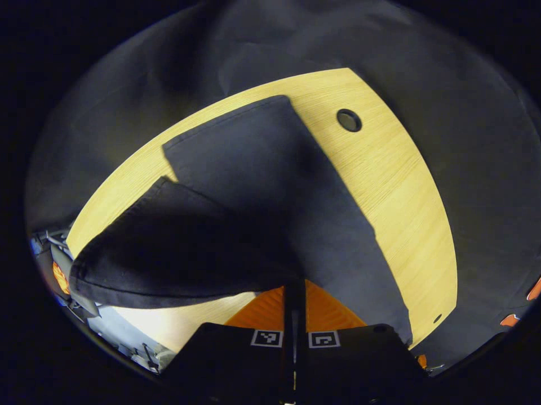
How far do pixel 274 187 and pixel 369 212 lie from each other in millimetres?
181

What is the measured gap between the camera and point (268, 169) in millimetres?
258

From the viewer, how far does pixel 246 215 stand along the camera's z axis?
247 millimetres

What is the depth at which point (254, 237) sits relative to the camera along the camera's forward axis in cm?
23.4

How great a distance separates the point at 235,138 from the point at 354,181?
21.4cm

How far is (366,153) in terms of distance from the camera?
299 millimetres

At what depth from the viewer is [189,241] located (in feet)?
0.641

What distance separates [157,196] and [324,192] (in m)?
0.242

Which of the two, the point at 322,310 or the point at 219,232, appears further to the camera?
the point at 219,232

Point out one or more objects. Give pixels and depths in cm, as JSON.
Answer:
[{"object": "light wooden table", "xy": [403, 185], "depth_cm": 30.9}, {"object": "dark jeans", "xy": [274, 185], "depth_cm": 25.7}]

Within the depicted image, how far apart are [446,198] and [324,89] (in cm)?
44.2

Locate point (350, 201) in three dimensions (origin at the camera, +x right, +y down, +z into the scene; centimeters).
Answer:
(13.0, -0.2, 27.4)

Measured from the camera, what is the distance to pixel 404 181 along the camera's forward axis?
311 millimetres

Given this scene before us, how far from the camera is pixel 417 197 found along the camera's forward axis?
0.315 metres

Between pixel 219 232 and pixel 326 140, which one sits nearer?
pixel 219 232

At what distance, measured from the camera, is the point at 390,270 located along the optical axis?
28.1 centimetres

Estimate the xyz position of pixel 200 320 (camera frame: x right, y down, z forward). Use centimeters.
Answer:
(-12.5, 21.8, 22.1)
